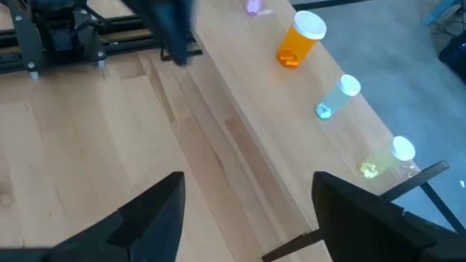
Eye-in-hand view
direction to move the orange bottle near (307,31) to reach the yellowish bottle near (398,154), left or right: right
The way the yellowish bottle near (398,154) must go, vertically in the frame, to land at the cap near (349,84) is up.
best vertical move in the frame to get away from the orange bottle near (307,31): down
